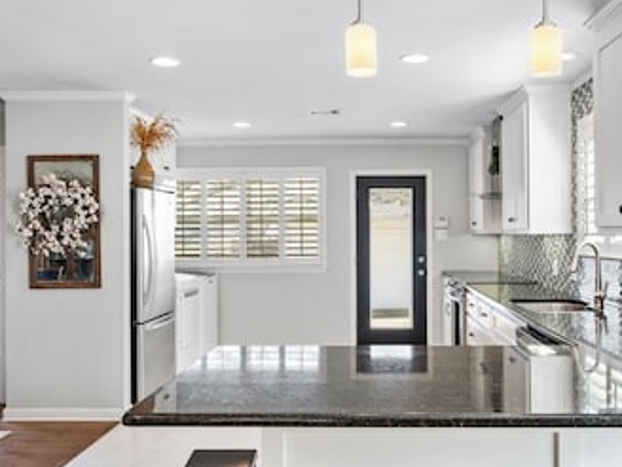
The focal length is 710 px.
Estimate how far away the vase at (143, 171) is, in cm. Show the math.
Edges: (143, 151), (143, 188)
Physical size ≈ 26.0 cm
Apparent size = 188 − 151 = 37 px
Distance = focal length × physical size / apparent size = 710 × 26.0 / 37 = 498.9 cm
